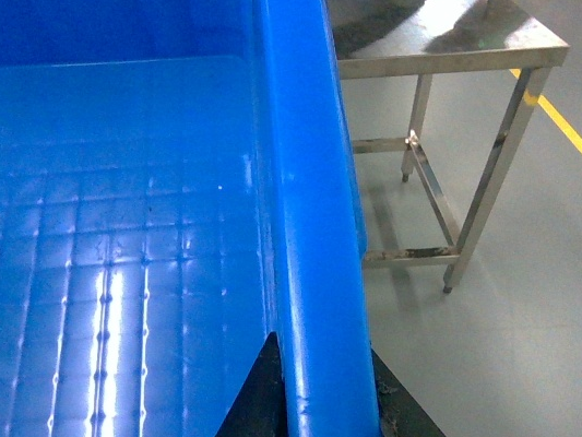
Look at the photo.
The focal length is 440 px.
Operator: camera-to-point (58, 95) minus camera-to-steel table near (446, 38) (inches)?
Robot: roughly -23.8 in
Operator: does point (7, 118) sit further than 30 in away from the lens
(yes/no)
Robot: no
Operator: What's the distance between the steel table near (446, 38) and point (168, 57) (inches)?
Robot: roughly 29.5 in
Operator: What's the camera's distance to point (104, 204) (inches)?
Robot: roughly 10.2 in
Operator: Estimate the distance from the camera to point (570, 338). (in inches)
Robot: roughly 49.9 in
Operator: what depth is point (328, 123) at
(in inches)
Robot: roughly 3.6 in
